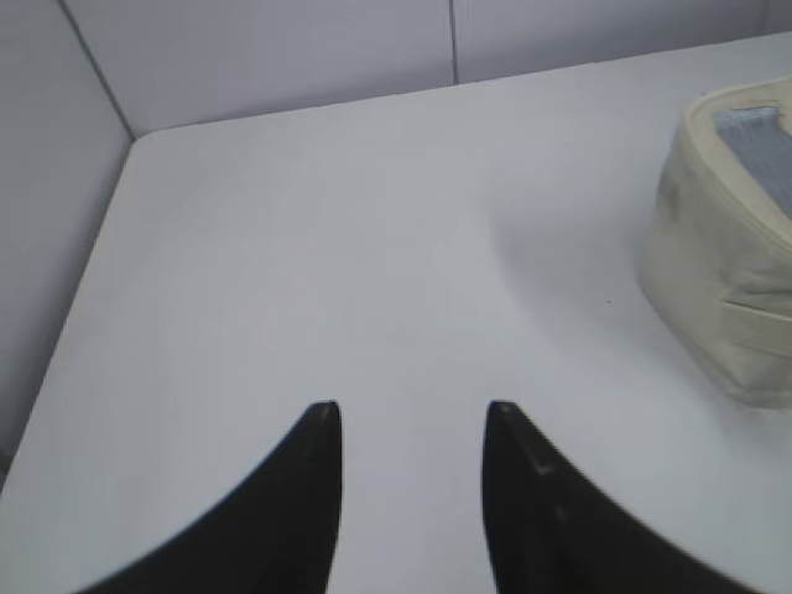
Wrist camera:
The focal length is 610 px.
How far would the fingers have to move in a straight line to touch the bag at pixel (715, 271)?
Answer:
Approximately 11.9 inches.
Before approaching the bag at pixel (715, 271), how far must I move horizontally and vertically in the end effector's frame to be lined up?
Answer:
Right 7.1 inches, then down 1.9 inches.
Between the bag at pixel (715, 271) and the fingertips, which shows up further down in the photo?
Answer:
The fingertips.
